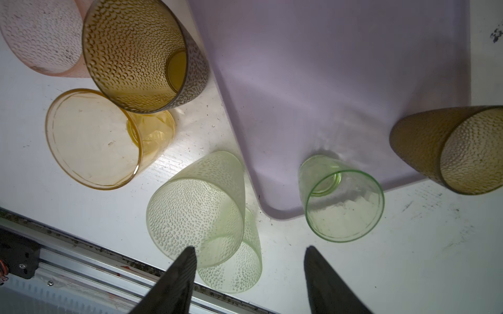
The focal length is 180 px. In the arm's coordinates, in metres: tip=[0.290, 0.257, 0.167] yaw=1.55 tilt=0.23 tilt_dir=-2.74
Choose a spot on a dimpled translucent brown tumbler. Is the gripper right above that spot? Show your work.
Dimpled translucent brown tumbler: pixel (448, 142)
Going straight down, the gripper lands at: (259, 164)
Offset right in the picture ≈ 0.162 m
Offset up in the picture ≈ 0.044 m
Picture right, in the arm's axes = (cos(yaw), sin(yaw)) = (cos(1.55), sin(1.55)) = (0.021, 1.000)
Picture up, in the arm's axes = (-sin(yaw), cos(yaw)) = (-1.000, 0.021)
Move = offset right * picture right + offset up * picture up = 0.162 * (0.021, 1.000) + 0.044 * (-1.000, 0.021) = (-0.041, 0.163) m
New position = tip + move = (0.290, 0.257) + (-0.041, 0.163) = (0.249, 0.420) m
Distance to move = sqrt((-0.041)^2 + 0.163^2) = 0.168 m
Lined up (within 0.02 m)? 0.168 >= 0.02, so no
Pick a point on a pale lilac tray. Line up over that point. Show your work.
Pale lilac tray: pixel (323, 69)
Going straight down, the gripper lands at: (259, 164)
Offset right in the picture ≈ 0.074 m
Offset up in the picture ≈ 0.111 m
Picture right, in the arm's axes = (cos(yaw), sin(yaw)) = (cos(1.55), sin(1.55)) = (0.021, 1.000)
Picture up, in the arm's axes = (-sin(yaw), cos(yaw)) = (-1.000, 0.021)
Move = offset right * picture right + offset up * picture up = 0.074 * (0.021, 1.000) + 0.111 * (-1.000, 0.021) = (-0.109, 0.076) m
New position = tip + move = (0.290, 0.257) + (-0.109, 0.076) = (0.181, 0.333) m
Distance to move = sqrt((-0.109)^2 + 0.076^2) = 0.133 m
Lined up before moving (within 0.02 m)? 0.133 >= 0.02, so no
